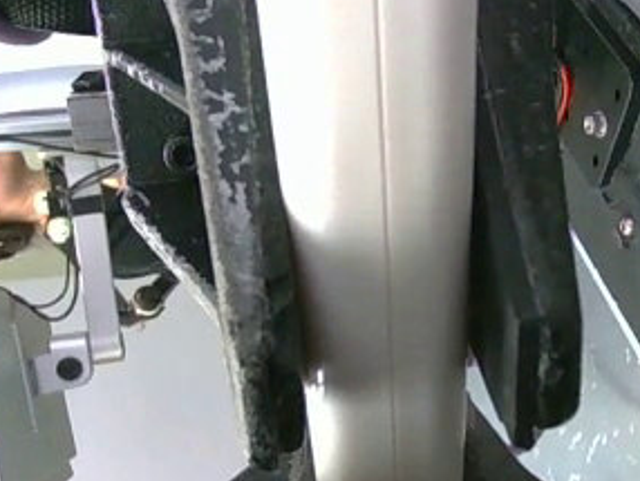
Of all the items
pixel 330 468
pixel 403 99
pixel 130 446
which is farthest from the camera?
pixel 130 446

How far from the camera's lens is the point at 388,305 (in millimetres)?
80

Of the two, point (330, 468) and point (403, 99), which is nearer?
point (403, 99)

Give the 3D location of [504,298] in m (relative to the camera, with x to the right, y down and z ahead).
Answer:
(0.016, 0.005, 0.074)

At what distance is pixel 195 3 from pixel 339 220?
0.081 ft

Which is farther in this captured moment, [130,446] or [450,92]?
[130,446]

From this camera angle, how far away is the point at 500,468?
0.10 m

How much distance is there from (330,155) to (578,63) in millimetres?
416

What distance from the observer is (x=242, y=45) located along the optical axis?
0.265ft

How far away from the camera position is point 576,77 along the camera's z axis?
0.46 meters

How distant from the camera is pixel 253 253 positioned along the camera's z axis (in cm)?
7.4

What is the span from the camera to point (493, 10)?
0.272 ft

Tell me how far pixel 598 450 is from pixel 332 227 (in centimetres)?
45.7

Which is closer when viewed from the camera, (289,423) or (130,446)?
(289,423)

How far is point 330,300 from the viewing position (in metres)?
0.08

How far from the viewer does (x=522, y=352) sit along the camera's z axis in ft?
0.23

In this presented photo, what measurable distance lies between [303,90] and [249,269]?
0.60 inches

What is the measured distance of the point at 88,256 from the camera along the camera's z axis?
0.85 meters

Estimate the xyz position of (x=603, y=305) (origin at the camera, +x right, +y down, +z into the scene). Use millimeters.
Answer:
(154, 35, 465)

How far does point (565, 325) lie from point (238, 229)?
28 millimetres

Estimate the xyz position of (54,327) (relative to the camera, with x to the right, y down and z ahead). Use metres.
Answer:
(-0.259, 0.087, 0.887)

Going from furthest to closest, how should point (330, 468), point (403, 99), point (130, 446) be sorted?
point (130, 446) → point (330, 468) → point (403, 99)
